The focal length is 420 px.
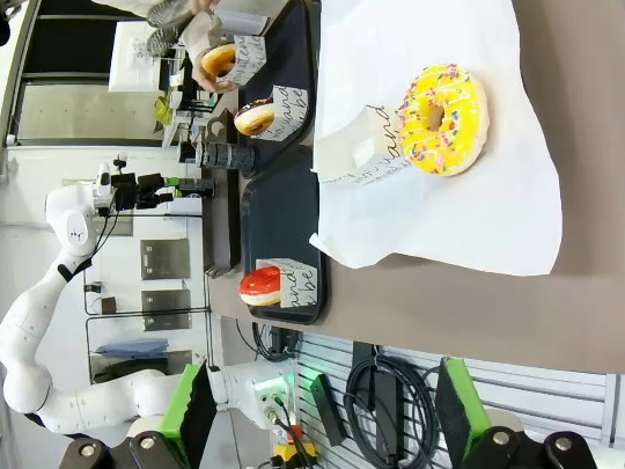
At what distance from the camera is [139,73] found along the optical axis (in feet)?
9.542

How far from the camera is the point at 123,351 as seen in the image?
142.23 inches

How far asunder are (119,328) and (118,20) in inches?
120.88

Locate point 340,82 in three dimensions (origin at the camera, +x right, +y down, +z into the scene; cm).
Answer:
(3.2, -17.0, 45.0)

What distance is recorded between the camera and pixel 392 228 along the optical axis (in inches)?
15.69

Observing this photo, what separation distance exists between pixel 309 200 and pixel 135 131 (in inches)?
145.76

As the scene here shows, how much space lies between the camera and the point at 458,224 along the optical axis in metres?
0.314

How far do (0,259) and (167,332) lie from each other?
1.804 meters

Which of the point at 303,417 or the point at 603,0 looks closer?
the point at 603,0

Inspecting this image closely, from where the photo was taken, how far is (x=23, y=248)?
325.9 centimetres

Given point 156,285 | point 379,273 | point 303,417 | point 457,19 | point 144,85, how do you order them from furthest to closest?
1. point 156,285
2. point 144,85
3. point 303,417
4. point 379,273
5. point 457,19

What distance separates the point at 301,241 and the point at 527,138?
0.407 m

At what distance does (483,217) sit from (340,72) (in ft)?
0.836

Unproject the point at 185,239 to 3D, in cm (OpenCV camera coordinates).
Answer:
(-122.1, 3.7, 392.2)

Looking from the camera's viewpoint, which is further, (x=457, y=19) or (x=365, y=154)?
(x=365, y=154)

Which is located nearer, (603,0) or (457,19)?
(603,0)

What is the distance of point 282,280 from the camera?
1.847ft

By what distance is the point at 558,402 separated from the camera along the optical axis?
0.387 meters

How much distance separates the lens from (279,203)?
2.289 feet

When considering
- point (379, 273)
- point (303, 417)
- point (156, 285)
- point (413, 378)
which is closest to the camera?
point (379, 273)

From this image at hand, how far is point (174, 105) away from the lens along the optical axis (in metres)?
3.000

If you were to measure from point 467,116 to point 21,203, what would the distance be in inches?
162.15

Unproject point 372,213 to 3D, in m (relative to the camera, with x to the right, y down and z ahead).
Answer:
(0.064, -0.023, 0.446)
